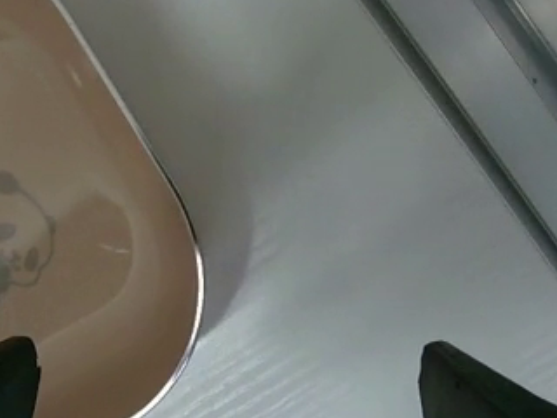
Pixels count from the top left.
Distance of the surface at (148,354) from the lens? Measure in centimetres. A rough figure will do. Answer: 21 centimetres
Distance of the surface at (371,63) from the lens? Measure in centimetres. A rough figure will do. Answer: 19 centimetres
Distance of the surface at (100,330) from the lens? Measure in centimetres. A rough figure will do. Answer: 21 centimetres
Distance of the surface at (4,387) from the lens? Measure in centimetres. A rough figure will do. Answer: 12 centimetres
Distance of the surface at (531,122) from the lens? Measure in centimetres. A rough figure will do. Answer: 20 centimetres
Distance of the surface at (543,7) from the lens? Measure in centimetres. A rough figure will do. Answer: 20 centimetres
